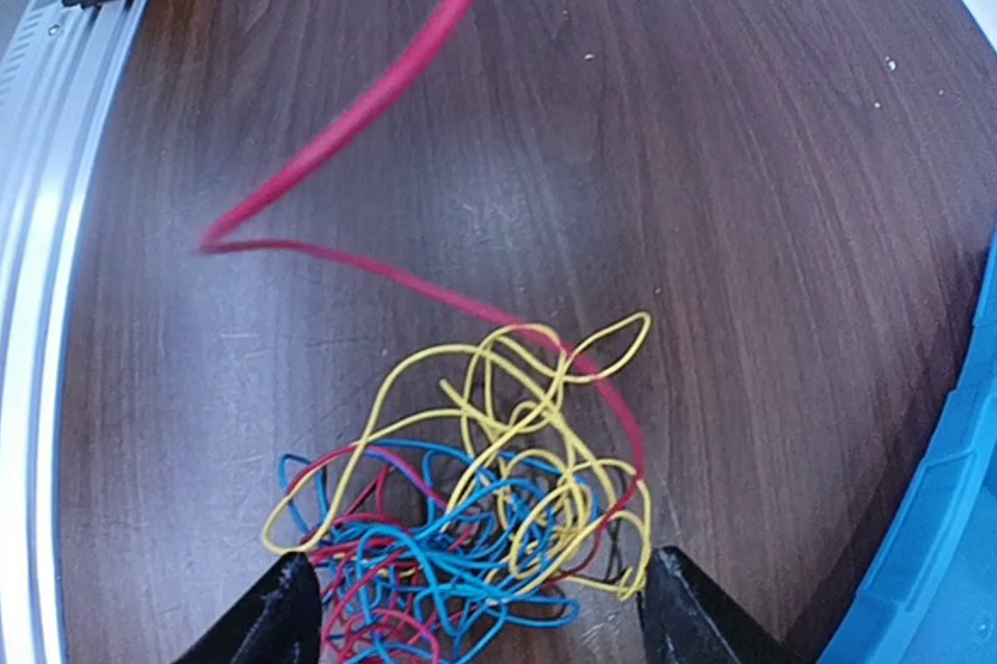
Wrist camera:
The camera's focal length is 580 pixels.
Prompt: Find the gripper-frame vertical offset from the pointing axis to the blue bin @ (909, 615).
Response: 89 mm down

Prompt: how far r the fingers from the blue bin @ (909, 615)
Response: around 186 mm

